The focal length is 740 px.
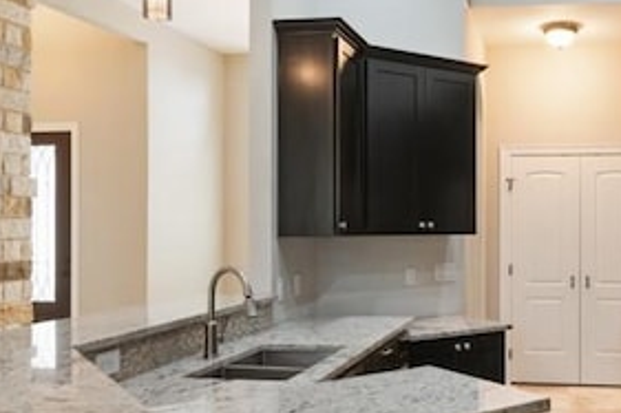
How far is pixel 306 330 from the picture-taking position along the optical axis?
12.7ft

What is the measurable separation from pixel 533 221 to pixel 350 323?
112 inches

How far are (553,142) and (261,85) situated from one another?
11.0 ft

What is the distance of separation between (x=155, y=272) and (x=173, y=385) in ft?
17.9

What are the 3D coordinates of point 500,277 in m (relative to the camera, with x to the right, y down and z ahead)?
(1.70, 0.64, 6.41)

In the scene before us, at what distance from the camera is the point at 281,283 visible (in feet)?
13.3

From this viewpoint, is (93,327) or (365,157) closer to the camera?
(93,327)

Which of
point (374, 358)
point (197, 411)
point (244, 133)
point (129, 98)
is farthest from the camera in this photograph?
point (244, 133)

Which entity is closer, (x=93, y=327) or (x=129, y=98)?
(x=93, y=327)

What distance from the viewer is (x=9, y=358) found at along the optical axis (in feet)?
6.95

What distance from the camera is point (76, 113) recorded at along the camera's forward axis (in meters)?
8.11

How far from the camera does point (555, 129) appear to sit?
6334 millimetres

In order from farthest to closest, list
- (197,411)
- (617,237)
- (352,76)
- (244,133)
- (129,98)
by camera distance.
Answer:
(244,133) > (129,98) > (617,237) > (352,76) > (197,411)

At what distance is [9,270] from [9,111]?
113 cm

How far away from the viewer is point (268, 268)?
3.92 metres

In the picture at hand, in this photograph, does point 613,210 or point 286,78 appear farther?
point 613,210

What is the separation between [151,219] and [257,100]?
4.10 meters

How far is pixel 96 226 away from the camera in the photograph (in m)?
8.07

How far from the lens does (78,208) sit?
8142mm

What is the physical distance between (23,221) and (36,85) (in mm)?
2756

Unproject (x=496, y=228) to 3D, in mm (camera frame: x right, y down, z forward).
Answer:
(1676, 199, 6470)

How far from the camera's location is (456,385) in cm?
161

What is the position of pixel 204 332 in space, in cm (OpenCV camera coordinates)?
(-41, 51, 310)
